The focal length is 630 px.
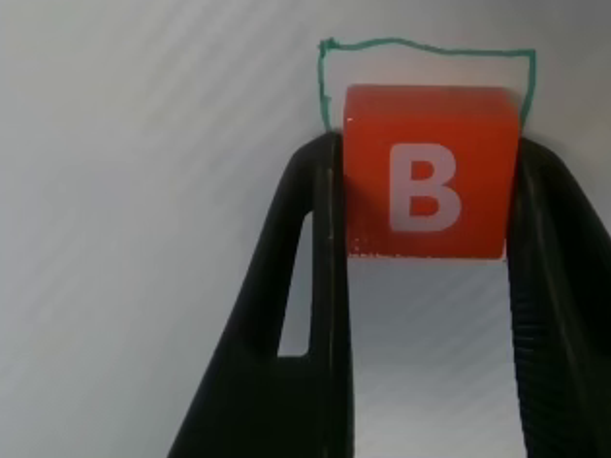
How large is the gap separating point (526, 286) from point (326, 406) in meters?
0.040

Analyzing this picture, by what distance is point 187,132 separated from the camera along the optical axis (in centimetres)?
12.5

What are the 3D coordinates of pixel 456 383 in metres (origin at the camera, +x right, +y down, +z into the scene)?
(0.037, 0.037, 0.151)

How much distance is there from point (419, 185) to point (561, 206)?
0.079ft

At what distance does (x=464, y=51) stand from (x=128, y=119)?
0.216ft

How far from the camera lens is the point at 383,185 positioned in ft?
0.358

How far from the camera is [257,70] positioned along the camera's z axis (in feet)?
0.383

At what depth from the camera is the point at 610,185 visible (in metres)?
0.121

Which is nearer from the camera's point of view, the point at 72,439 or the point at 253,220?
the point at 253,220

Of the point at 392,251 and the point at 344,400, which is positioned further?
the point at 392,251

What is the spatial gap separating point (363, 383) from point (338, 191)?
65mm

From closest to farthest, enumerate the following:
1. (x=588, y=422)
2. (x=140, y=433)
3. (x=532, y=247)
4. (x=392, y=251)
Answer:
(x=588, y=422), (x=532, y=247), (x=392, y=251), (x=140, y=433)

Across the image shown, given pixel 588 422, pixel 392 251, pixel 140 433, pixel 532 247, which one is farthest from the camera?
pixel 140 433

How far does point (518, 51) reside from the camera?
109mm

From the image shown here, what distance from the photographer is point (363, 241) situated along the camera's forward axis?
0.115 meters

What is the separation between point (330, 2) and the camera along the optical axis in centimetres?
10.9

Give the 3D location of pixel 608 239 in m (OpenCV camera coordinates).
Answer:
(0.046, 0.002, 0.090)

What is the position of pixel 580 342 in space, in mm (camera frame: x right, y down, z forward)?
(35, 14, 76)

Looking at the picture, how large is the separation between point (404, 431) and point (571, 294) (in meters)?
0.090

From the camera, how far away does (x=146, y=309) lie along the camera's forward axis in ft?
0.487

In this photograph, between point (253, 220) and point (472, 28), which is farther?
point (253, 220)

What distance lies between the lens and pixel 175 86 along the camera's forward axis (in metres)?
0.120

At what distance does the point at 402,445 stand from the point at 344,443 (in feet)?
0.313
